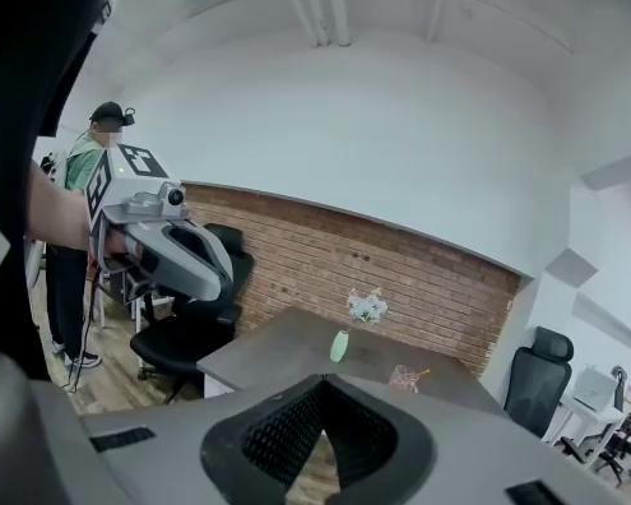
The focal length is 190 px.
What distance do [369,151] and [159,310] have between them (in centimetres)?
180.5

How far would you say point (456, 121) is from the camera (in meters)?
0.90

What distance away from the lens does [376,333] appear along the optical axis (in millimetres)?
1099

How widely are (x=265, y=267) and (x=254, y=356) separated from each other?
2.498 feet

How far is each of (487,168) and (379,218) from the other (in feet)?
2.42

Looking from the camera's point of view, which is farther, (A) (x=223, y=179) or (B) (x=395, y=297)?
(A) (x=223, y=179)

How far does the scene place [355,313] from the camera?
61.9 cm

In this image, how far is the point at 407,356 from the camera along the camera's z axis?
86.8cm

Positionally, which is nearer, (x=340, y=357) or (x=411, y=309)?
(x=340, y=357)

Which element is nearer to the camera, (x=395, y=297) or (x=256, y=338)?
(x=256, y=338)

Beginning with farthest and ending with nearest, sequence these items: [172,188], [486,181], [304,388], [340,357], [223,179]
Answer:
[223,179], [486,181], [340,357], [172,188], [304,388]

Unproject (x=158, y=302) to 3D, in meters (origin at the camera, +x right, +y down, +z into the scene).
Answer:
(-1.160, 0.330, 1.182)

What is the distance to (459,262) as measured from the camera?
1003mm

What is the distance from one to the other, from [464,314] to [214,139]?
211.8cm

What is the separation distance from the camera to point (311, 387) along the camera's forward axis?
86 mm

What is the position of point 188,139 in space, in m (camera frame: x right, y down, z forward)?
(-1.062, -0.967, 1.386)

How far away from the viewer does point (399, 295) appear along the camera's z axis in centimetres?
108.3

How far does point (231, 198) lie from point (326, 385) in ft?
5.03

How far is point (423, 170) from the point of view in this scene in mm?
952

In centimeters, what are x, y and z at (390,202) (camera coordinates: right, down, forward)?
(40.1, -28.0, 99.7)

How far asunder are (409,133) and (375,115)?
0.23 meters

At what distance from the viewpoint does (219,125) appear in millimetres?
1299

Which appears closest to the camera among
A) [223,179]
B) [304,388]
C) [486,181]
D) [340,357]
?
[304,388]
